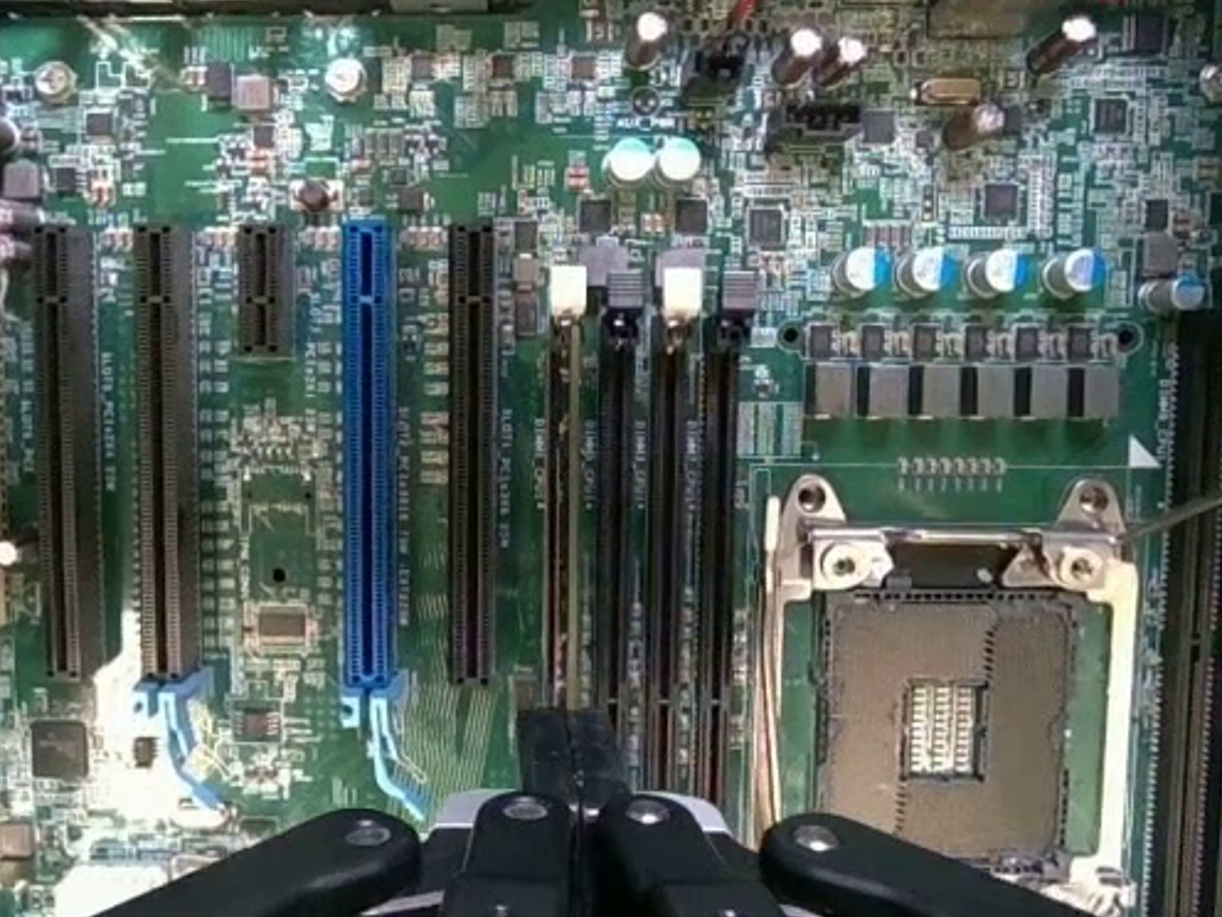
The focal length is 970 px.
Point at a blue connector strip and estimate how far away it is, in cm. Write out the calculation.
Position in the image: (370, 255)
Opposite edges: (369, 220), (369, 691)
Size in the image = 691 - 220 = 471 px
Actual size ~ 9.0 cm
Depth = focal length * actual size / size in the image = 970 * 9.0 / 471 = 18.5 cm
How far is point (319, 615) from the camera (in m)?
0.20
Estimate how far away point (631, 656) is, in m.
0.19
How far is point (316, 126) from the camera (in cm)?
19.0
